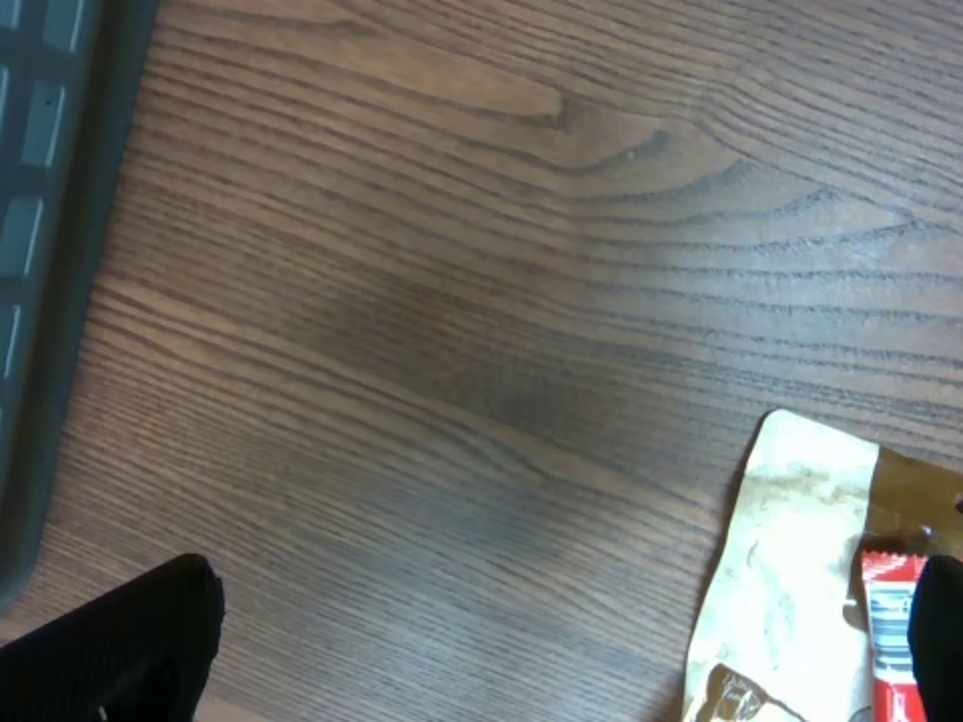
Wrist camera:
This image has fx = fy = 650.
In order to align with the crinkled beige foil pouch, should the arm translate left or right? right
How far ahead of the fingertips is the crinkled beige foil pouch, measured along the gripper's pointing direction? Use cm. 12.9 cm
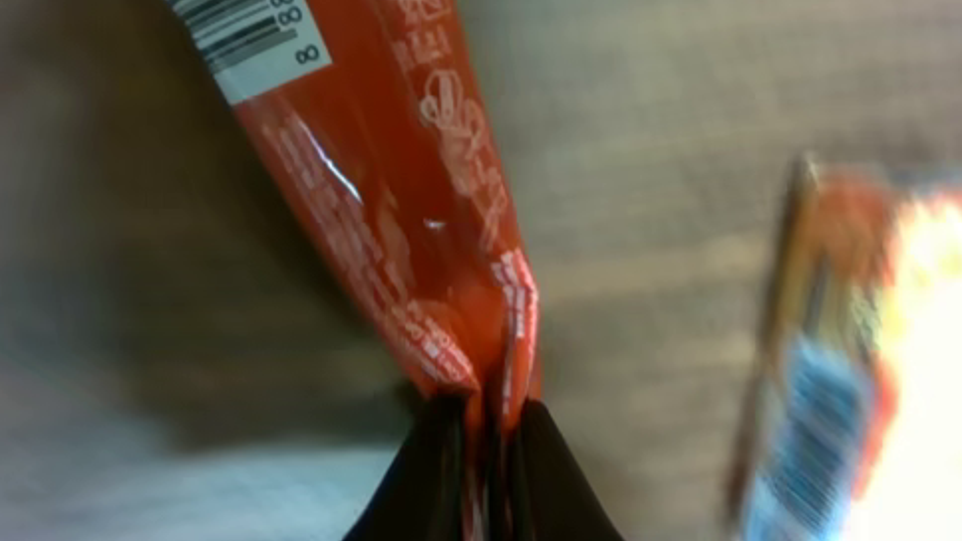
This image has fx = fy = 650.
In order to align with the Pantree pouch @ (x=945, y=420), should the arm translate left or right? right
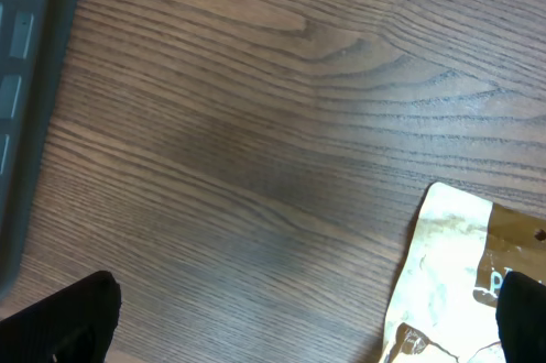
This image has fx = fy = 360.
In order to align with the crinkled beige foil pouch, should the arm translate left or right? right
